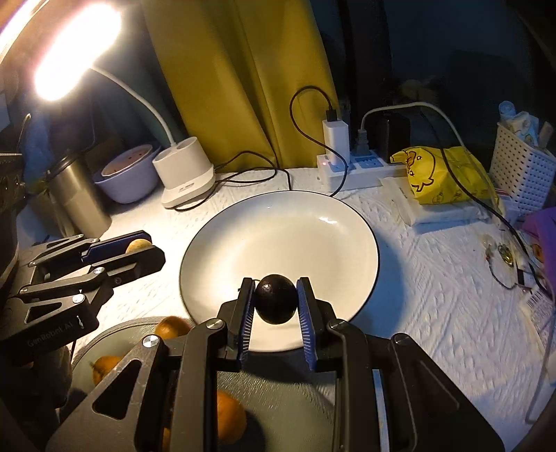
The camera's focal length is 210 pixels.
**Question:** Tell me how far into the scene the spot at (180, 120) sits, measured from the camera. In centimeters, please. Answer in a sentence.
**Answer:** The camera sees the spot at (180, 120) at a depth of 32.7 centimeters.

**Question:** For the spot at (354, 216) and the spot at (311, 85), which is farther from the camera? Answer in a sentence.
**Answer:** From the camera's viewpoint, the farther of the spot at (354, 216) and the spot at (311, 85) is the spot at (311, 85).

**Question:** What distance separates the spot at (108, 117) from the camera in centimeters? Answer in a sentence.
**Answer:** The distance between the lens and the spot at (108, 117) is 33.7 centimeters.

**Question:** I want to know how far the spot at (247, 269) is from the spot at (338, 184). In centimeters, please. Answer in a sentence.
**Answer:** The spot at (247, 269) and the spot at (338, 184) sit about 16.0 centimeters from each other.

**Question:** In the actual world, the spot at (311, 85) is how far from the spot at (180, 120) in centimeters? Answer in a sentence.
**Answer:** A straight line from the spot at (311, 85) to the spot at (180, 120) would be 23.7 centimeters long.

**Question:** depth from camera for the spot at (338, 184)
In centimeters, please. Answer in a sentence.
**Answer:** The distance between the lens and the spot at (338, 184) is 26.9 centimeters.

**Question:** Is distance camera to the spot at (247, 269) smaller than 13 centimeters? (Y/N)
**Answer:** N

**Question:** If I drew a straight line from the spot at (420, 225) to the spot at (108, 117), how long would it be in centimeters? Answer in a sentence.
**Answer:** The spot at (420, 225) and the spot at (108, 117) sit about 62.5 centimeters from each other.

